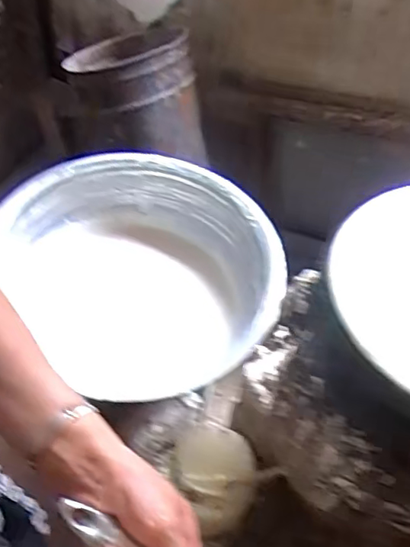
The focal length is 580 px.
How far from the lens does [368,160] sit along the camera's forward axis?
1579 millimetres

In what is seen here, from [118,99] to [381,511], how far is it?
105.7cm

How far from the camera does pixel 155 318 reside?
1115 millimetres

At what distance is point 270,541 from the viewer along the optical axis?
4.238 ft

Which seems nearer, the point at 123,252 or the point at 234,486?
the point at 234,486

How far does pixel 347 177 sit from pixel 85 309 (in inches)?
34.55

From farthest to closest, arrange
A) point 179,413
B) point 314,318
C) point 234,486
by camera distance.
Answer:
1. point 179,413
2. point 234,486
3. point 314,318

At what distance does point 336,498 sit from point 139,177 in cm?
72.6

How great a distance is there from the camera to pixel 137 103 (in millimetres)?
1400

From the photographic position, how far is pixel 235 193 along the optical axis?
1146 millimetres

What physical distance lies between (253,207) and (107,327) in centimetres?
35.6

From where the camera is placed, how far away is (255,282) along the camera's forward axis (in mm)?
1082

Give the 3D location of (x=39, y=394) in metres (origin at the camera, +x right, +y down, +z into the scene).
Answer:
(-0.122, 0.089, 0.410)

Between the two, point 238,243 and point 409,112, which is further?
point 409,112

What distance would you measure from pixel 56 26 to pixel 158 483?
7.309ft

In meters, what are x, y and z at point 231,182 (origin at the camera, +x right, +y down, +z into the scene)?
(0.049, -0.174, 1.153)

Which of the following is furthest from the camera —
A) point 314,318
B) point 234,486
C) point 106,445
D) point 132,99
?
point 132,99

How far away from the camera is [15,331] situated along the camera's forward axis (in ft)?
1.419

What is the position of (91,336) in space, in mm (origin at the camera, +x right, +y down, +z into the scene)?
(-217, 121, 1082)

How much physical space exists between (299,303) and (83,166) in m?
0.577

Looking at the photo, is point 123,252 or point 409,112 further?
point 409,112

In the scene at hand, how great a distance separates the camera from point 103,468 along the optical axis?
15.48 inches

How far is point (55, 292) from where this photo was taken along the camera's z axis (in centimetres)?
113.7
